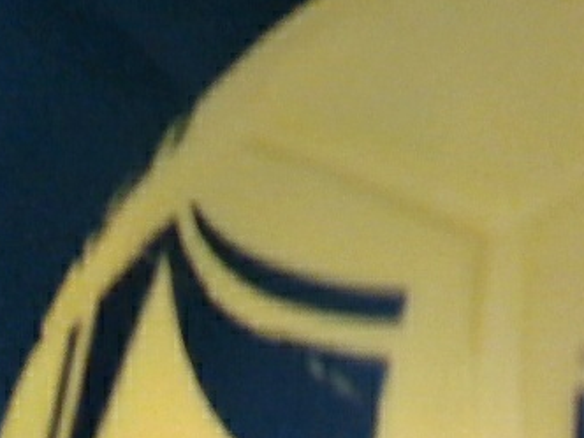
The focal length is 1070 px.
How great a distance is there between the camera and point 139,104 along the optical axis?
8.02 inches

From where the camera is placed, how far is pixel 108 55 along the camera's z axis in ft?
0.67

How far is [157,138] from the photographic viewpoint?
0.20m

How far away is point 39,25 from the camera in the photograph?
0.20 meters

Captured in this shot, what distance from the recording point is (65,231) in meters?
0.21

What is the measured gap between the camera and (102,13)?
0.669 ft

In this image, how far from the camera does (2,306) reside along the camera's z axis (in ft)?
0.68
